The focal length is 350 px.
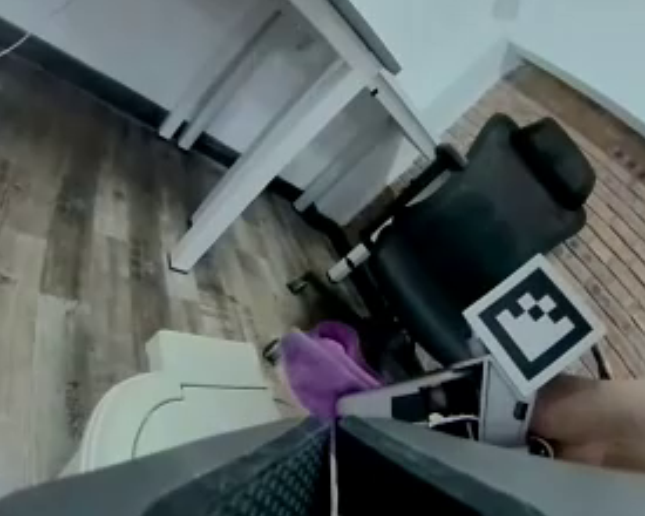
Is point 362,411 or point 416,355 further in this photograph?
point 416,355

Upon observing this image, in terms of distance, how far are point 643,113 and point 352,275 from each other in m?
1.451

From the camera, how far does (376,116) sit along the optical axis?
1.685 meters

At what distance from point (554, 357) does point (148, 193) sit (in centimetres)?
112.1

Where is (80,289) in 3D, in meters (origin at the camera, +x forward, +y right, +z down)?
(0.652, -0.496, 0.068)

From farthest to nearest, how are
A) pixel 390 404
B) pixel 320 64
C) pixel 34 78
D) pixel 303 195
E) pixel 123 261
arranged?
1. pixel 303 195
2. pixel 320 64
3. pixel 34 78
4. pixel 123 261
5. pixel 390 404

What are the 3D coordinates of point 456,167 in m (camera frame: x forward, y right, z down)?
(0.817, 0.325, -0.220)

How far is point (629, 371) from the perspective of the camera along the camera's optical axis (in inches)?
38.70

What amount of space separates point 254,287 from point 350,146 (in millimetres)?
991

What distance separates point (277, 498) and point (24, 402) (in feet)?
1.970

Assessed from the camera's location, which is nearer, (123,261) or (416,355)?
(123,261)

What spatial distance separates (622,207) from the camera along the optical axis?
44.35 inches

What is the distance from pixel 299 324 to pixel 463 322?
1.751 feet

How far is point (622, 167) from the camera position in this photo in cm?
114.9

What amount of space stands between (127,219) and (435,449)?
999mm

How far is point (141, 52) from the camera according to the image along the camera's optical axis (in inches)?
43.19

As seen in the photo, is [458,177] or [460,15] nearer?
[458,177]

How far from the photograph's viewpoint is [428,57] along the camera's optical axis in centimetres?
146.7

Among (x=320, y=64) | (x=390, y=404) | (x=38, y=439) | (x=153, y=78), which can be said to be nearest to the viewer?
(x=390, y=404)

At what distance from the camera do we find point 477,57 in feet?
5.032

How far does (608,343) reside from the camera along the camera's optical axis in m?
1.057

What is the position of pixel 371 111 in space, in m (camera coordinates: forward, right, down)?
(1.658, 0.241, -0.722)

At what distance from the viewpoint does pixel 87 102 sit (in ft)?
3.542
